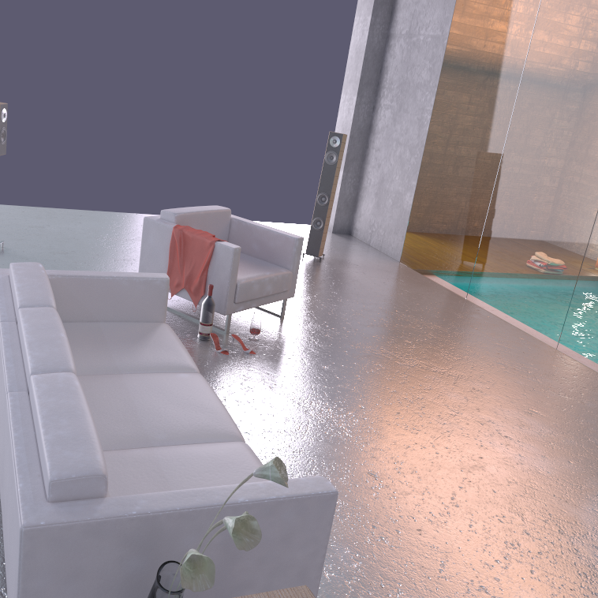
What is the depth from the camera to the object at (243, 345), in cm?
528.4
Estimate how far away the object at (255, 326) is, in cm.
548.5
